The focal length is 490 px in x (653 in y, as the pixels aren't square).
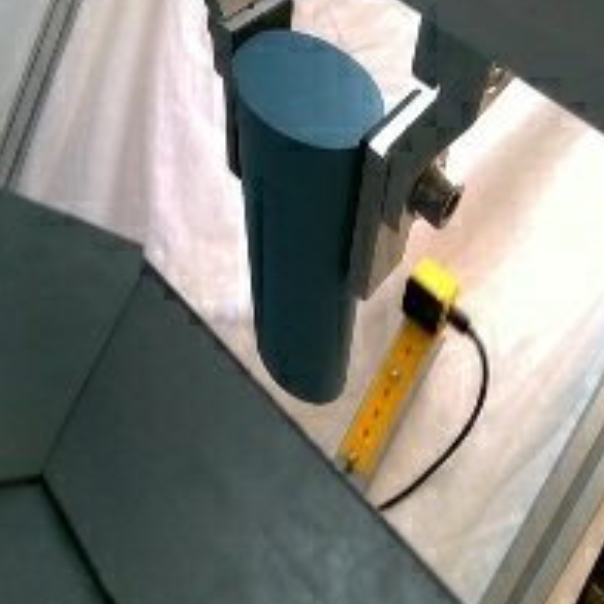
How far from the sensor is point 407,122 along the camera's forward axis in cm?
10.6

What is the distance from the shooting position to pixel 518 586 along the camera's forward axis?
0.441 meters

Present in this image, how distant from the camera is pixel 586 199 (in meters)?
0.490

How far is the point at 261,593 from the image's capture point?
0.401 m

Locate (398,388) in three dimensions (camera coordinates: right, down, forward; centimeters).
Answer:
(9.9, 6.7, 50.7)

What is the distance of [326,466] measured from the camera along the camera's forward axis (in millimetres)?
469

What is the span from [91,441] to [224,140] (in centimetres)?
36.6

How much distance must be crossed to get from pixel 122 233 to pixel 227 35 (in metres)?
0.651

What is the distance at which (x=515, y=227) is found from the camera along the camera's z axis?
1.690 feet

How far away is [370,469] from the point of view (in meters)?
0.518

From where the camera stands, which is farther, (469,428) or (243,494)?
(469,428)

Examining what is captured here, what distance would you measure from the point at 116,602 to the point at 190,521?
0.076 meters

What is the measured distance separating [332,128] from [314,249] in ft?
0.086

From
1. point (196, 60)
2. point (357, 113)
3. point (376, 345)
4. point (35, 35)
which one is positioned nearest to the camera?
point (357, 113)

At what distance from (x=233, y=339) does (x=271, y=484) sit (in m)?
0.188

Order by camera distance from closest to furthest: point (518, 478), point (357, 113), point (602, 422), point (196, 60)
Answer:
point (357, 113) < point (602, 422) < point (518, 478) < point (196, 60)

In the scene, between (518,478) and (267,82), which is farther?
(518,478)

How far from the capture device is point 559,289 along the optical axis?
49.0 centimetres

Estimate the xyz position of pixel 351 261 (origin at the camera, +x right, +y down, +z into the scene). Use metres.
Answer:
(0.013, -0.008, 0.132)

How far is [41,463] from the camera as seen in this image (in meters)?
0.444

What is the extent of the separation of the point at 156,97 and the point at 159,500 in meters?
0.481

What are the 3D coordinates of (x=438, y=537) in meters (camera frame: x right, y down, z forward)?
(0.142, 0.185, 0.512)
